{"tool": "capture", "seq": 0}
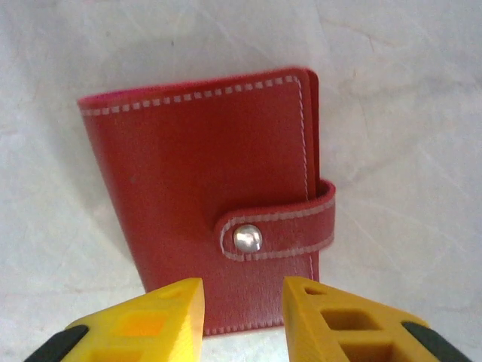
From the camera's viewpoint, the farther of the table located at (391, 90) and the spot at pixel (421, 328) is the table located at (391, 90).
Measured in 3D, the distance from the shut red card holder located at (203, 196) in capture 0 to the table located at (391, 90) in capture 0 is 75 millimetres.
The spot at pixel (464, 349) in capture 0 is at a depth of 161 millimetres.
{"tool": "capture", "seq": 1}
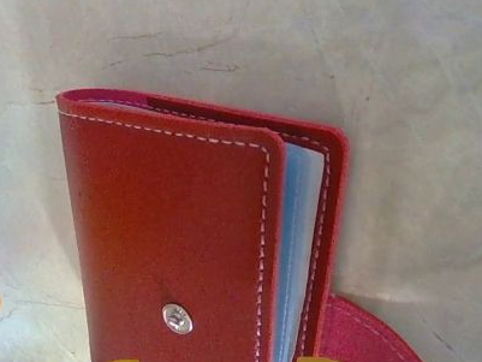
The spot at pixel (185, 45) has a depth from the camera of 120 millimetres.
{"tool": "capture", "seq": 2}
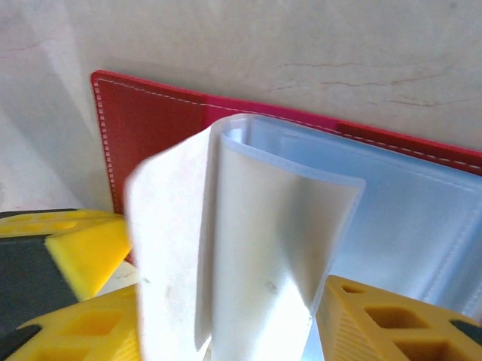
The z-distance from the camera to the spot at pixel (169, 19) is 102 millimetres.
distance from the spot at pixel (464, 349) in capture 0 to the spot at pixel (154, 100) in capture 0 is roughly 202 millimetres
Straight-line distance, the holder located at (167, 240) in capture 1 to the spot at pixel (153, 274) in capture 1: 13 millimetres.
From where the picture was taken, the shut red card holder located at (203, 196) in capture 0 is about 99 millimetres away.
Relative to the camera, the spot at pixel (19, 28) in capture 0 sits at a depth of 96 millimetres.
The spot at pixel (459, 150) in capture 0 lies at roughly 112 millimetres from the camera.
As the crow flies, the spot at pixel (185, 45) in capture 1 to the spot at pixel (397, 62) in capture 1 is 52 millimetres.
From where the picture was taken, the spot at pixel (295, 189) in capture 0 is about 100 millimetres away.
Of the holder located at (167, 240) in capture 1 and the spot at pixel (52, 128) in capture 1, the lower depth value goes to the holder located at (167, 240) in capture 1.
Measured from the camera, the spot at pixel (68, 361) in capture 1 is 198 millimetres away.
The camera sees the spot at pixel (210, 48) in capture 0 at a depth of 98 millimetres.
